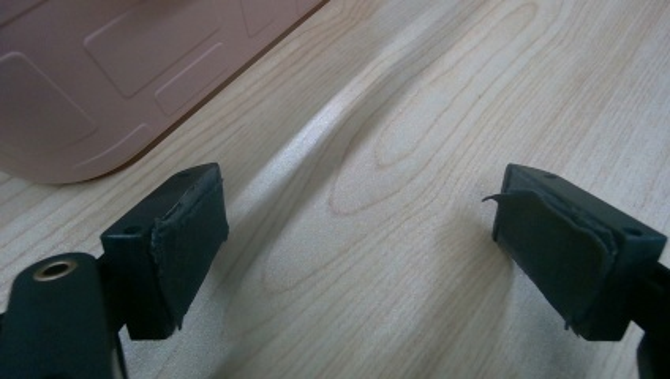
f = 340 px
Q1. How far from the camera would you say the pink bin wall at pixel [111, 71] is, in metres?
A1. It's about 0.083 m away.

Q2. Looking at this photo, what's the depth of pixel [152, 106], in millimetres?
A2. About 100 mm from the camera.

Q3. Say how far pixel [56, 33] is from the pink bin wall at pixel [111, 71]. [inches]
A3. They're about 0.6 in apart.

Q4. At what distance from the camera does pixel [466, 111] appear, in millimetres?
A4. Close to 120 mm.

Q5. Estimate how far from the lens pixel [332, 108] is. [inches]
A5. I'd say 4.7 in.

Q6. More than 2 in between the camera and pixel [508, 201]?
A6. yes

